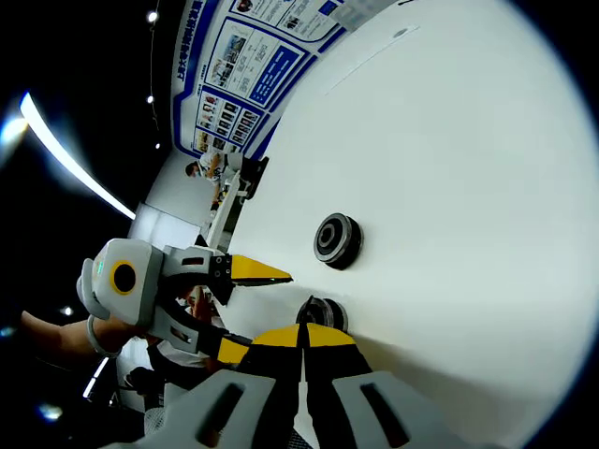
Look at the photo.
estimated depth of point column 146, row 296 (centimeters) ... 13
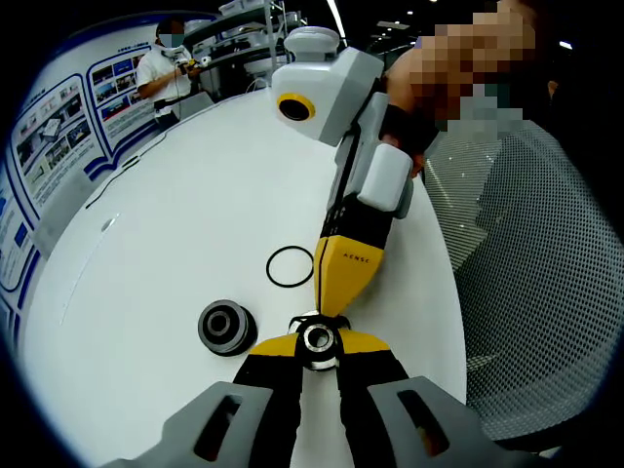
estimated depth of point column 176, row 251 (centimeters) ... 21
